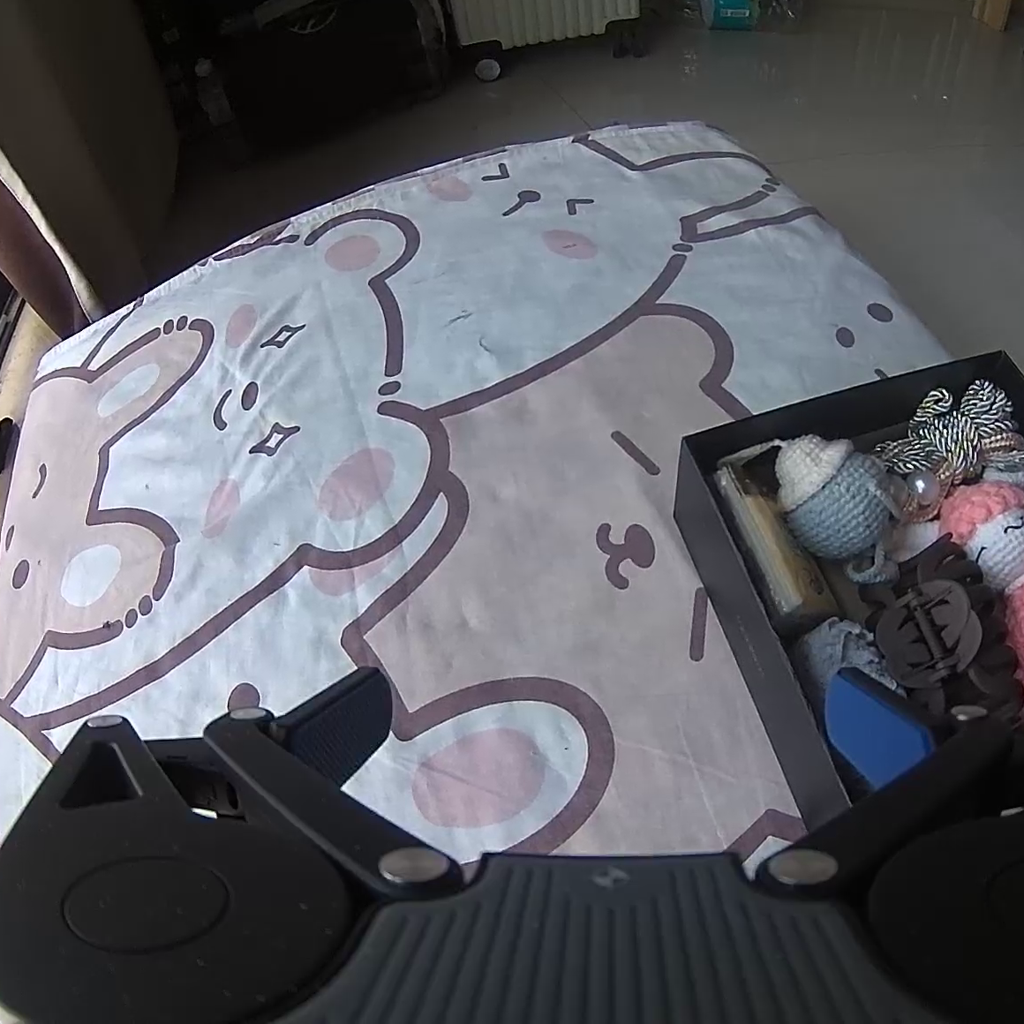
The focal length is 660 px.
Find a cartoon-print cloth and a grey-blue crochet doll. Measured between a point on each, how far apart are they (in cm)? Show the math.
Cartoon-print cloth: pixel (396, 432), depth ≈ 38.0 cm
Grey-blue crochet doll: pixel (838, 503), depth ≈ 28.0 cm
Offset in the image plane ≈ 23.3 cm
Depth offset = 38.0 − 28.0 = 10.0 cm
Straight-line distance = √(offset in the image plane² + depth offset²) = √(23.3² + 10.0²) = 25.4 cm
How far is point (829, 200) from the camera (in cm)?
77.2
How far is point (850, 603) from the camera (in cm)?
31.7
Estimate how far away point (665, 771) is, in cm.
28.3
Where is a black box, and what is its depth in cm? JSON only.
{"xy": [862, 412], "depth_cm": 31.7}
